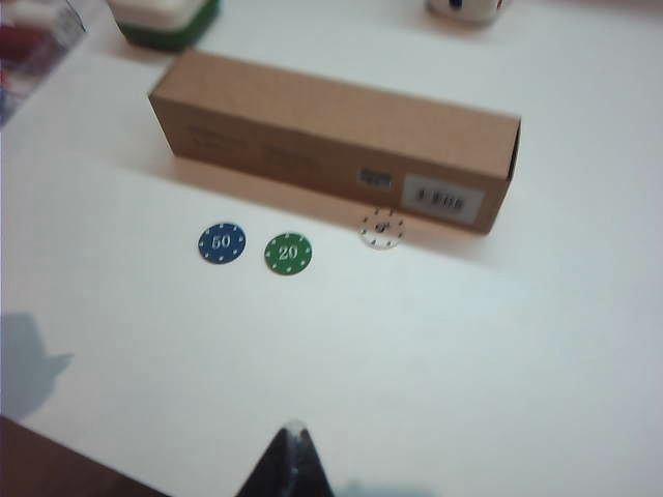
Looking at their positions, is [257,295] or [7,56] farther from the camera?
[7,56]

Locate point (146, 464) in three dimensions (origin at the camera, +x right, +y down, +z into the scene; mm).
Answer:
(-122, 139, 303)

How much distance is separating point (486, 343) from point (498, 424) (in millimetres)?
55

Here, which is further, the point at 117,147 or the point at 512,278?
the point at 117,147

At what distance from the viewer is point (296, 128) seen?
358mm

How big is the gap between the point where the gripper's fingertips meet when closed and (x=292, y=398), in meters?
0.236

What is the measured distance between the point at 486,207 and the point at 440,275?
0.204 ft

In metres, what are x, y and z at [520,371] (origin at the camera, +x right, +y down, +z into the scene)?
(0.126, 0.085, 0.326)

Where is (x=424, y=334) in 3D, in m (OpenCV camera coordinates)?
(0.063, 0.064, 0.341)

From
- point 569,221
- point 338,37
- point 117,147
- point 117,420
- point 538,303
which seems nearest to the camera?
point 117,420

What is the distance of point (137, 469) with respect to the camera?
301mm

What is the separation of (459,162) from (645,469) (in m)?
0.229

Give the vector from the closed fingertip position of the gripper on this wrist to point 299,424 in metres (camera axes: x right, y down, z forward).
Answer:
(-0.016, 0.080, 0.217)

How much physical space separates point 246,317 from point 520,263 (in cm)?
21.6

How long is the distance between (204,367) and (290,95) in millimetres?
218

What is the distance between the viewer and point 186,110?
0.380m

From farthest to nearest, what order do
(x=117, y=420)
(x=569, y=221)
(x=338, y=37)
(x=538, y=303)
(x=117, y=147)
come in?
(x=338, y=37), (x=117, y=147), (x=569, y=221), (x=538, y=303), (x=117, y=420)

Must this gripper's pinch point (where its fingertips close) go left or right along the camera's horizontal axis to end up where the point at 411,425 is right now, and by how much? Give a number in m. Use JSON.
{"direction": "right", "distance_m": 0.058}

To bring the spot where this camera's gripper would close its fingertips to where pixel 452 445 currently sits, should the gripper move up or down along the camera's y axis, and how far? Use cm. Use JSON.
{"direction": "down", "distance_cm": 9.0}

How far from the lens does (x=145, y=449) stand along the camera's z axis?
30.7cm

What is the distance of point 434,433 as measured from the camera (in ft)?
1.007

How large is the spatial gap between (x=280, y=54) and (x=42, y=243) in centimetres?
29.6

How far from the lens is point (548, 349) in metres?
0.333

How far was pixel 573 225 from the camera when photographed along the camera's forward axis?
1.262 ft

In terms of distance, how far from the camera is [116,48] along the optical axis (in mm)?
522

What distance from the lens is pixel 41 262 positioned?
384mm

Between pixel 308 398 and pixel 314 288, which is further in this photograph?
pixel 314 288
